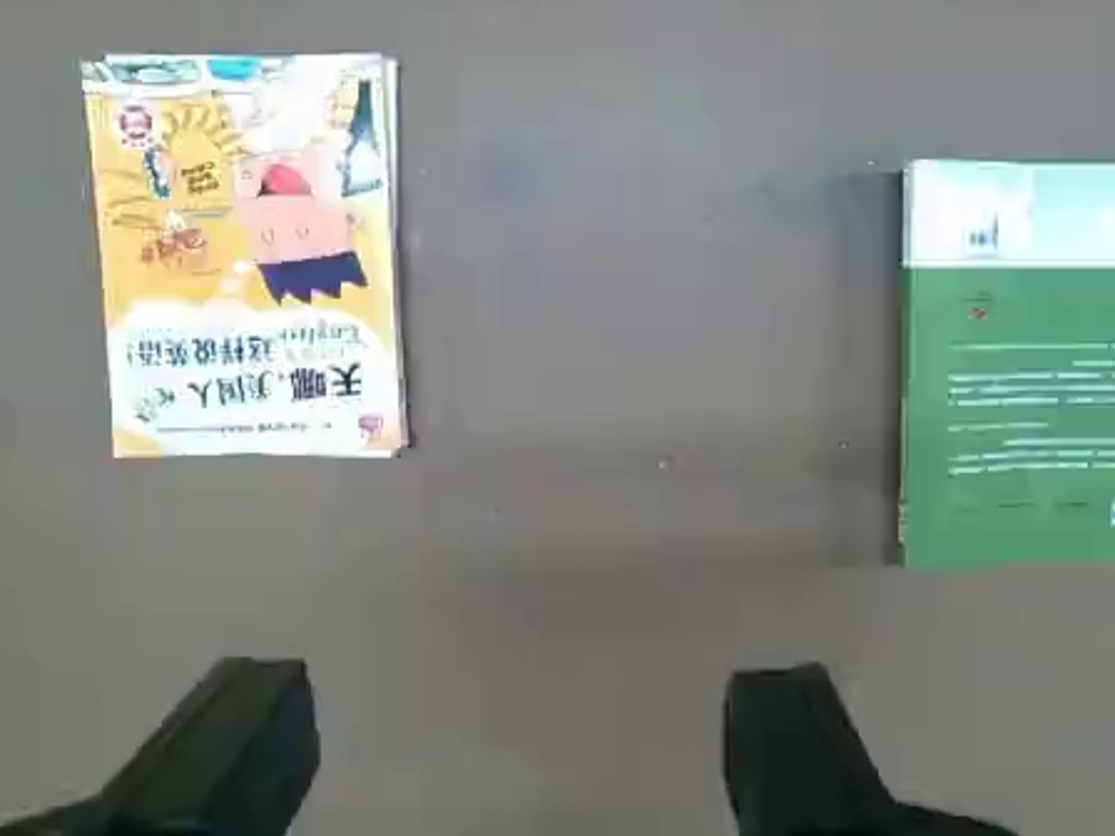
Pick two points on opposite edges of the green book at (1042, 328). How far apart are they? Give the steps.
Real size ≈ 23.6 cm
Endpoints: (1041, 559), (1044, 166)
Size in pixels = sqrt((1044 - 1041)^2 + (559 - 166)^2) = 393 px
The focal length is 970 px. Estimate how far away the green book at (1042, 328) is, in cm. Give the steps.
Depth = focal length * real size / size in pixels = 970 * 23.6 / 393 = 58.2 cm
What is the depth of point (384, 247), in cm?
56.4
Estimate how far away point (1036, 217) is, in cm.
56.4
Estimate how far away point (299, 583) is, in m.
0.614
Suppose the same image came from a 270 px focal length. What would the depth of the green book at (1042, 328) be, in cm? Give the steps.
Depth = focal length * real size / size in pixels = 270 * 23.6 / 393 = 16.2 cm
